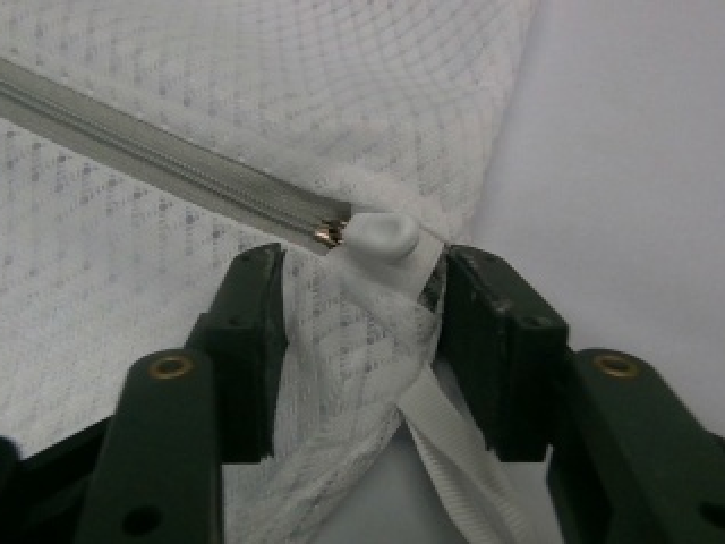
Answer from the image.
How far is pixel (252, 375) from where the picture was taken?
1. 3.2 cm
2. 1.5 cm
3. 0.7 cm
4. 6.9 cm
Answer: 4.
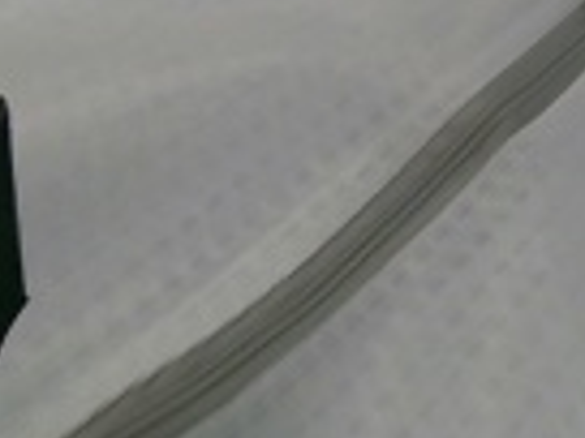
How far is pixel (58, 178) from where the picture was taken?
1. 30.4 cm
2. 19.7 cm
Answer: 2.
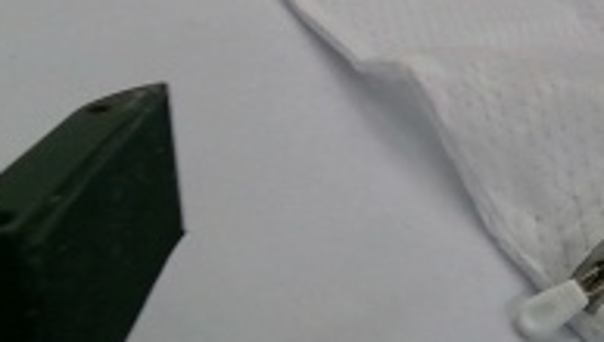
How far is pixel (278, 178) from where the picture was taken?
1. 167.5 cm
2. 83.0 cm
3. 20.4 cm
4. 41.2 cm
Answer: 3.
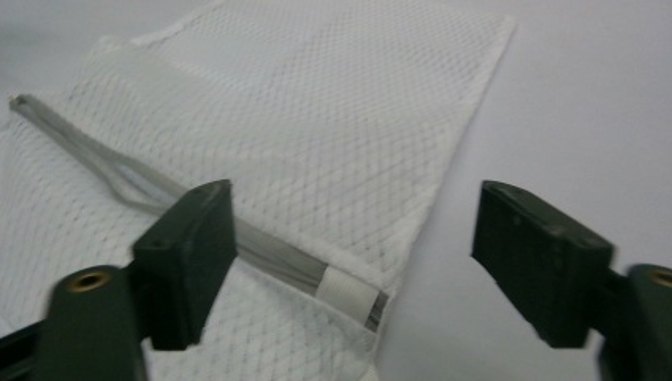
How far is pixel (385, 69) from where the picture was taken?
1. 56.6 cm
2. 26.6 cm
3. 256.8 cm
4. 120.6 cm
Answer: 2.
